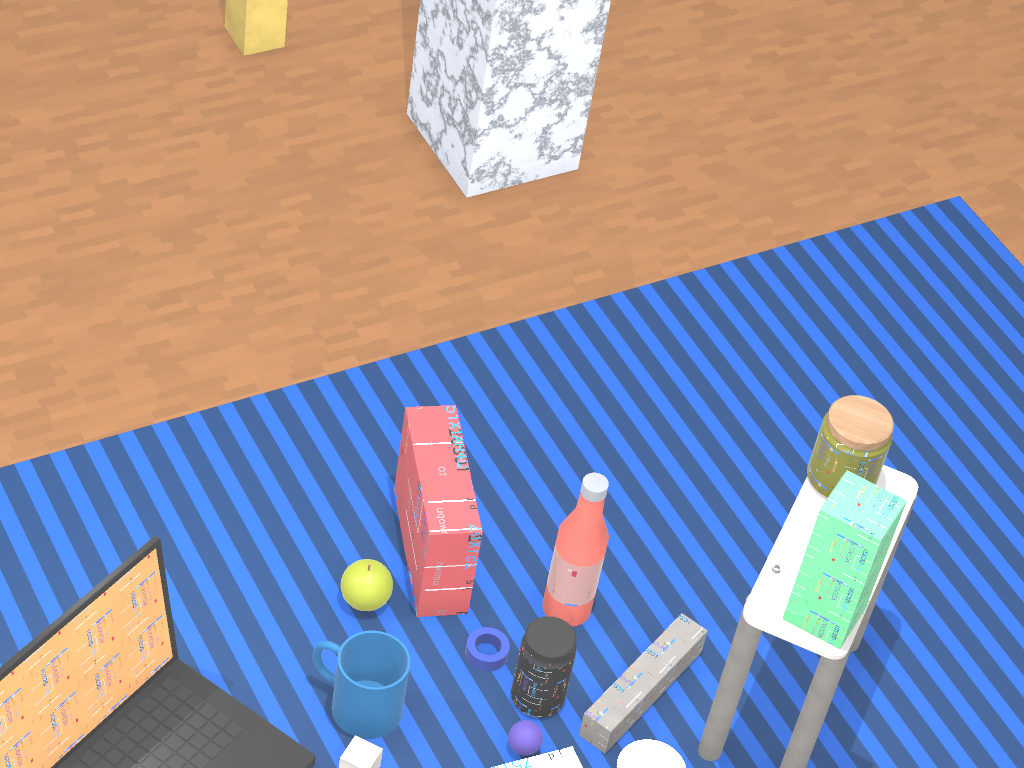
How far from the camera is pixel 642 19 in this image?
15.730 ft

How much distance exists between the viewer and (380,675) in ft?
8.770

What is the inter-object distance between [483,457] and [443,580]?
276mm

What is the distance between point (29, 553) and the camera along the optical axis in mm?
2754

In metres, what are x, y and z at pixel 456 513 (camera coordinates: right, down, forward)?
(-0.065, 0.151, 2.677)

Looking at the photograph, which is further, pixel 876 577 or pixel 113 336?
pixel 113 336

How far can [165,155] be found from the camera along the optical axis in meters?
4.315

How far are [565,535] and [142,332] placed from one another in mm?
1508

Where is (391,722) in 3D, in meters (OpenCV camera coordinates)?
(-0.137, 0.386, 2.627)

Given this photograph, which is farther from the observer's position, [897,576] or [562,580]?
[897,576]

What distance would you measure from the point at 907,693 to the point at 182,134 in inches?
82.97

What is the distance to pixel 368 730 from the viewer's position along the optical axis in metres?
2.620

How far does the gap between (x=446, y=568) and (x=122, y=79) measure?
2040 millimetres

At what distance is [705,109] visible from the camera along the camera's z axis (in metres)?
4.615

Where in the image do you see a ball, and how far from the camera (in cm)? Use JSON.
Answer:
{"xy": [525, 737], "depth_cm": 261.7}

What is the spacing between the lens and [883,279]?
328.6 centimetres

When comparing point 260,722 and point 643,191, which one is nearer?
point 260,722

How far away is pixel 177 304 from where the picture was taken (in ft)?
13.287
